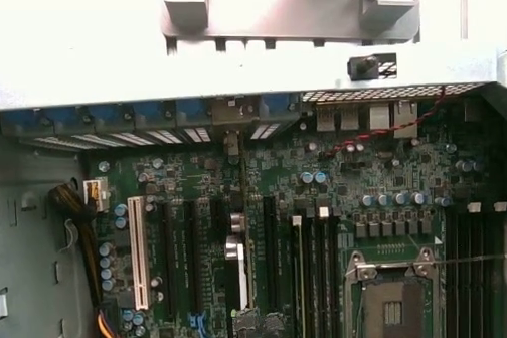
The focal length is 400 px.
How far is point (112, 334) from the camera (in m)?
0.28
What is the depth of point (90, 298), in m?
0.31
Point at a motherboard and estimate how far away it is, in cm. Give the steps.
Location: (284, 240)
Opposite edges: (98, 241), (498, 241)
Apparent span = 498 - 98 = 400 px
Actual span ≈ 31.8 cm
Depth = focal length · actual span / apparent span = 400 · 31.8 / 400 = 31.8 cm
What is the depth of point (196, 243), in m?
0.31
